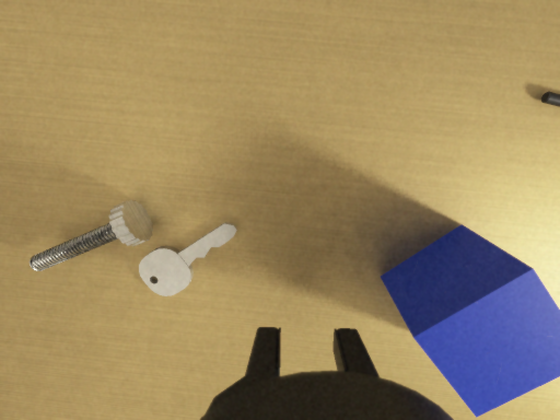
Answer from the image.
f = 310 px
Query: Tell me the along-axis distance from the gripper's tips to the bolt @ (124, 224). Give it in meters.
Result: Approx. 0.008 m
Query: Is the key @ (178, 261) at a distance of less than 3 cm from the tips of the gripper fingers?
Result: No
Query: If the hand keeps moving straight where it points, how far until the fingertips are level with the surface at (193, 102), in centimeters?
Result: Approx. 2.5 cm
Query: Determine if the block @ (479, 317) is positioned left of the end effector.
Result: No
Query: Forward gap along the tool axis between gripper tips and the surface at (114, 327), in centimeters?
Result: Approx. 2.9 cm
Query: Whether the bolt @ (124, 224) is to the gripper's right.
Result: No
